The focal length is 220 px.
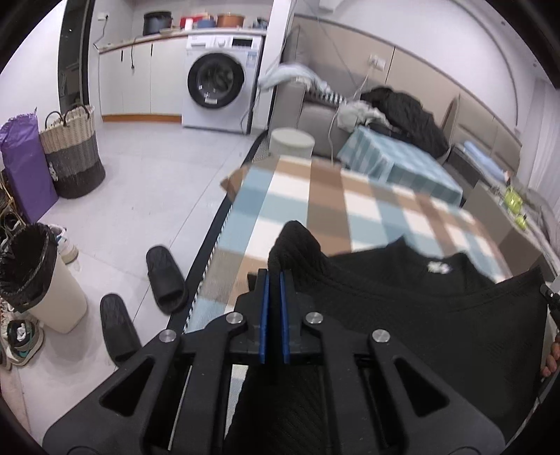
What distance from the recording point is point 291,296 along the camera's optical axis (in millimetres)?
94

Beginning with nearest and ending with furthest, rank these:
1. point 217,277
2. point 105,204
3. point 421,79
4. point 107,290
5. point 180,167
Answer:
point 217,277
point 107,290
point 105,204
point 180,167
point 421,79

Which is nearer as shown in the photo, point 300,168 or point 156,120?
point 300,168

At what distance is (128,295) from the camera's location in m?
0.653

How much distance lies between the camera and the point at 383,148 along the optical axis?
3.323 ft

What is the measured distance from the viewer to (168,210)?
1048mm

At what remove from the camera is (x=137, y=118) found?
2.074 m

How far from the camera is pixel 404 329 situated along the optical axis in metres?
0.175

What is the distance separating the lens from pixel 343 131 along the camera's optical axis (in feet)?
4.874

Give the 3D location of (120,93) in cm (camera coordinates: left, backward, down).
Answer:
(197.3, -186.1, -163.3)

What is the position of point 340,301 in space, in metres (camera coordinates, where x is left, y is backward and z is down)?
(-0.064, -0.191, 0.079)

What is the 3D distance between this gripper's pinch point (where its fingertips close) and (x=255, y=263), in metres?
0.117

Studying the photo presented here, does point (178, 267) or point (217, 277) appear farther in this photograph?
point (178, 267)

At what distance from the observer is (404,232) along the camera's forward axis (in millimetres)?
344

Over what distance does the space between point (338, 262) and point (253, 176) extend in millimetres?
219

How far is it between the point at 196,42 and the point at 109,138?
1.330 metres

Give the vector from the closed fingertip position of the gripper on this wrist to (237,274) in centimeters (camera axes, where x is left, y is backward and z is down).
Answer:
(4.0, -9.7, 2.5)

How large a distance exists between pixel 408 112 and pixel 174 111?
244.5cm

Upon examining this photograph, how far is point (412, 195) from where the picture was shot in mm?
473

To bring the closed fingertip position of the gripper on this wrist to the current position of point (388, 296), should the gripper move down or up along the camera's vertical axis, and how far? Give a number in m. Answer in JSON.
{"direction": "down", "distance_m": 0.050}

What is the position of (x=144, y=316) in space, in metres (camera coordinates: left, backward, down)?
(0.465, -0.614, 0.344)

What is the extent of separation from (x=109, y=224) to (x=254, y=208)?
99.9cm

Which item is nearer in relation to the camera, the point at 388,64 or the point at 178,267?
the point at 178,267

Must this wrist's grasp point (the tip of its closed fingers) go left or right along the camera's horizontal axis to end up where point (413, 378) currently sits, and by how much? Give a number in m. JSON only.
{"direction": "right", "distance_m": 0.045}

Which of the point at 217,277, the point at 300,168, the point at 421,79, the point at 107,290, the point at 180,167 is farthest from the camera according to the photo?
the point at 421,79

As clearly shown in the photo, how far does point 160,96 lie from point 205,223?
1942 millimetres

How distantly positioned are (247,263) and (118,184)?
1.363m
